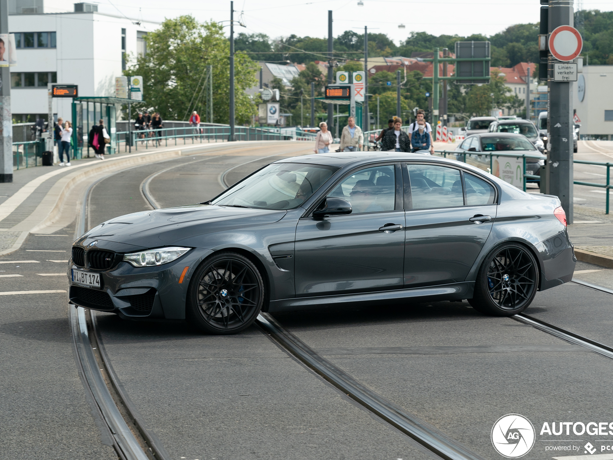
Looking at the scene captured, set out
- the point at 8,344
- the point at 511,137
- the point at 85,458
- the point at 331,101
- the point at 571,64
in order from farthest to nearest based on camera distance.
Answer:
the point at 331,101 → the point at 511,137 → the point at 571,64 → the point at 8,344 → the point at 85,458

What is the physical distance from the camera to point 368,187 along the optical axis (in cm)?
735

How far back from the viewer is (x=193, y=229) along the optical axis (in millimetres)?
6620

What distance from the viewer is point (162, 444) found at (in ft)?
14.0

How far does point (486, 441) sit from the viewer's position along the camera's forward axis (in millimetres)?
4384

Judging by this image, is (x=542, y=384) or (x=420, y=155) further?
(x=420, y=155)

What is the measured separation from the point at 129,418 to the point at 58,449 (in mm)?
595

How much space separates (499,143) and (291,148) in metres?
25.1

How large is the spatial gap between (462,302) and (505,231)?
1.16 metres

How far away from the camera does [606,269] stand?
10.4 meters

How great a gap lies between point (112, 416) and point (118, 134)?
3752cm

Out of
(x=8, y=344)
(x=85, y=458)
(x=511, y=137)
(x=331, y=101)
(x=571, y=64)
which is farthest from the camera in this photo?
(x=331, y=101)

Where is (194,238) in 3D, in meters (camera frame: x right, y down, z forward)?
(-0.86, 0.06, 6.55)

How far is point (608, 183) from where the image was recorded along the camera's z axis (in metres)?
16.1

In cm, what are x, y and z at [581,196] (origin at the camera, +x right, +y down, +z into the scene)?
(693, -86, 2154)

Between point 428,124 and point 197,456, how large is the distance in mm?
17419

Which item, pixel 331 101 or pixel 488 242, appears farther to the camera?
pixel 331 101

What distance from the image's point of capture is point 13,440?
4.31 m

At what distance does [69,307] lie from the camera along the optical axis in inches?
314

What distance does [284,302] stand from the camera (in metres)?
6.89

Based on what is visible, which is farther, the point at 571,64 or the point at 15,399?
the point at 571,64

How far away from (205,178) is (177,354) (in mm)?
21281

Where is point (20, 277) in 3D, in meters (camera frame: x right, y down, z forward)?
(-3.24, 0.53, 9.71)
